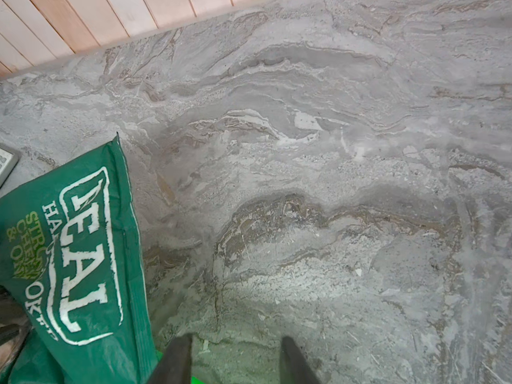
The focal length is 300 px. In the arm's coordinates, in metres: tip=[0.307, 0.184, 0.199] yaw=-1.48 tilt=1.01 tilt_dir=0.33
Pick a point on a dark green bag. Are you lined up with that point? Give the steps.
Dark green bag: pixel (53, 242)
Going straight down, the gripper lands at: (312, 355)
Gap right in the image ≈ -0.174 m
Gap up in the image ≈ 0.070 m
Image right, in the arm's axes = (cos(yaw), sin(yaw)) = (cos(-1.48), sin(-1.48)) = (0.091, -0.996)
Image up, in the arm's axes = (-sin(yaw), cos(yaw)) = (0.996, 0.091)
Move = gap right * image right + gap up * image up = -0.174 * (0.091, -0.996) + 0.070 * (0.996, 0.091) = (0.054, 0.180) m
Target = tip + move = (0.307, 0.184) + (0.054, 0.180) = (0.361, 0.364) m
Distance to move = sqrt(0.054^2 + 0.180^2) = 0.188 m
Lined up (within 0.02 m)? 0.188 >= 0.02, so no
